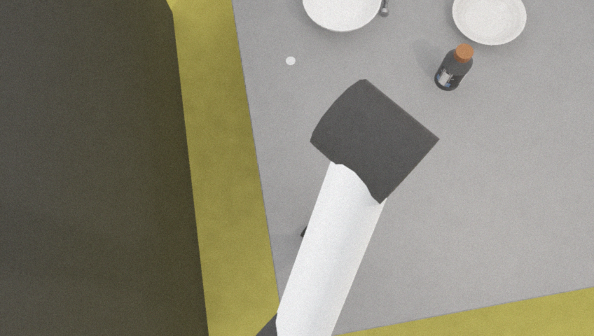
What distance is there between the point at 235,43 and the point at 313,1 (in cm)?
85.6

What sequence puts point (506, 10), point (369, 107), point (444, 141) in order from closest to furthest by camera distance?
point (369, 107), point (444, 141), point (506, 10)

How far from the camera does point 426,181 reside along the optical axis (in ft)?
2.55

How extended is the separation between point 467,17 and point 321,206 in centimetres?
73.6

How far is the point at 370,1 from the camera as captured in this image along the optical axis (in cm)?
87.0

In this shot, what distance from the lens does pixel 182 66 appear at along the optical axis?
1.66 meters

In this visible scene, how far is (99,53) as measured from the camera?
912 millimetres

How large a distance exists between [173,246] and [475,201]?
792 millimetres

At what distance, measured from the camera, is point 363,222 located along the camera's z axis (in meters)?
0.28

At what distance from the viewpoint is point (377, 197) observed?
0.27 m

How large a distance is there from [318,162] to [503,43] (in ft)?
1.39

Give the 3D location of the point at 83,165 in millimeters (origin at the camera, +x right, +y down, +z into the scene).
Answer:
(-373, -4, 748)

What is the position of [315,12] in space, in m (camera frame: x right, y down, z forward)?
(0.038, -0.316, 0.872)

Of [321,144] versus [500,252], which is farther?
[500,252]

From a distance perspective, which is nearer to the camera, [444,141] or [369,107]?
[369,107]

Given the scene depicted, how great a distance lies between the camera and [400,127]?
10.35 inches

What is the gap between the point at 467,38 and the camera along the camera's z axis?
856mm
